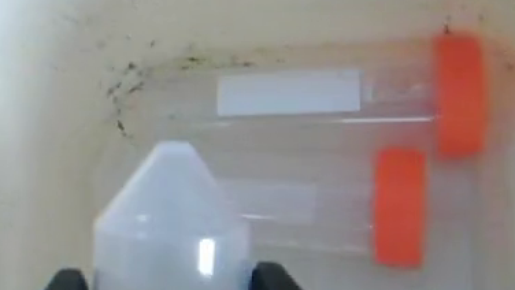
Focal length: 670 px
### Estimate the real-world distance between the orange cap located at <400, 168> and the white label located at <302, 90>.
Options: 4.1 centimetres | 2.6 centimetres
4.1 centimetres

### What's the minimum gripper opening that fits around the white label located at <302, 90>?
1.5 centimetres

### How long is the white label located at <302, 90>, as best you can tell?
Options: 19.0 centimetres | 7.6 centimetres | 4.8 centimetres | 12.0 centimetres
4.8 centimetres

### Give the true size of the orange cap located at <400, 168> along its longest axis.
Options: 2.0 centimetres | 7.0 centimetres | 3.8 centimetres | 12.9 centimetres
3.8 centimetres

